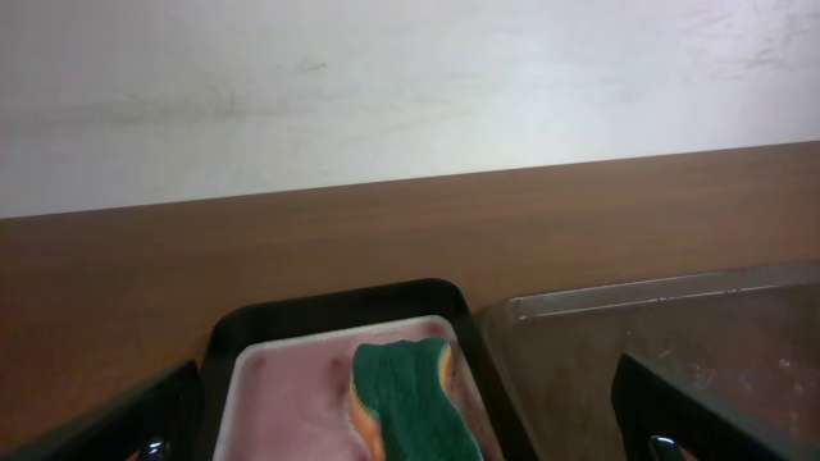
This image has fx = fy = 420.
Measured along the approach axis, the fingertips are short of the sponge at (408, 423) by 3.7 inches.
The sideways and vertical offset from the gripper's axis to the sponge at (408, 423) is 0.1 inches left and 5.1 inches down.
